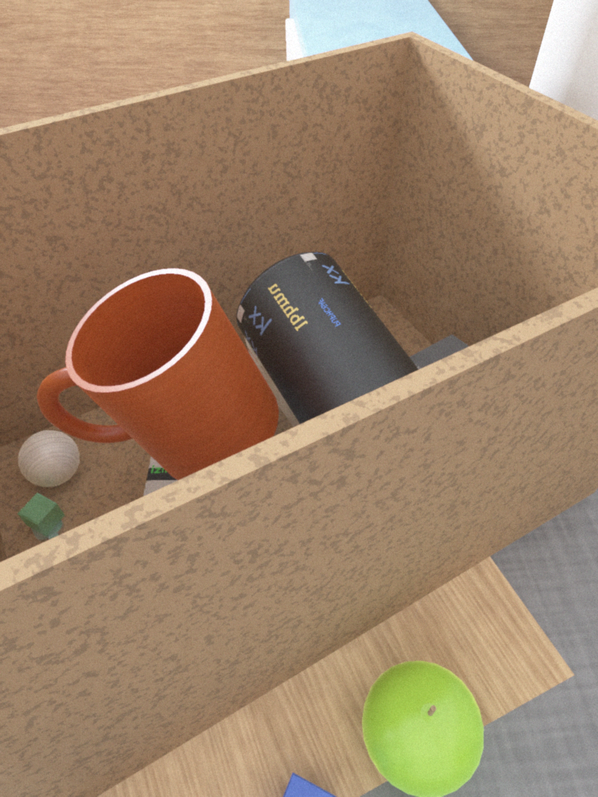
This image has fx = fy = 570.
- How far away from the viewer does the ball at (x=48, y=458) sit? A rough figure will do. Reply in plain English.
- It's 39 cm away.
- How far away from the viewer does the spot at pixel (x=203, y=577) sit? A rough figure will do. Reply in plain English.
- It's 19 cm away.
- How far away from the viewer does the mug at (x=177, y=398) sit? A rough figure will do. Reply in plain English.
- It's 25 cm away.
